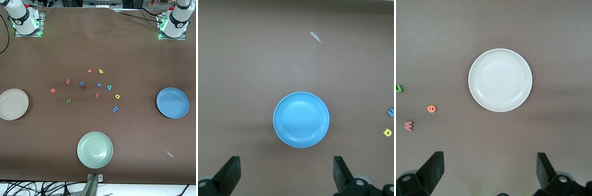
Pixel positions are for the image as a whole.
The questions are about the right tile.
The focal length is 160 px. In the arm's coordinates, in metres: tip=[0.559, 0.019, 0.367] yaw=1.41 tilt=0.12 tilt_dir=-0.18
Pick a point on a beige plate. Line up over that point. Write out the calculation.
Beige plate: pixel (500, 80)
Spot straight below the gripper: (497, 90)
Offset right in the image: about 0.010 m
Offset up in the image: about 0.034 m
Image right, in the arm's axes = (cos(yaw), sin(yaw)) = (cos(1.41), sin(1.41)) = (0.160, 0.987)
Image up, in the arm's axes = (-sin(yaw), cos(yaw)) = (-0.987, 0.160)
Move = offset right * image right + offset up * image up = 0.010 * (0.160, 0.987) + 0.034 * (-0.987, 0.160) = (-0.032, 0.015) m
Target = tip + move = (0.559, 0.019) + (-0.032, 0.015) = (0.527, 0.034) m
Distance to move = sqrt((-0.032)^2 + 0.015^2) = 0.035 m
Lined up already (within 0.02 m)? 0.035 >= 0.02, so no
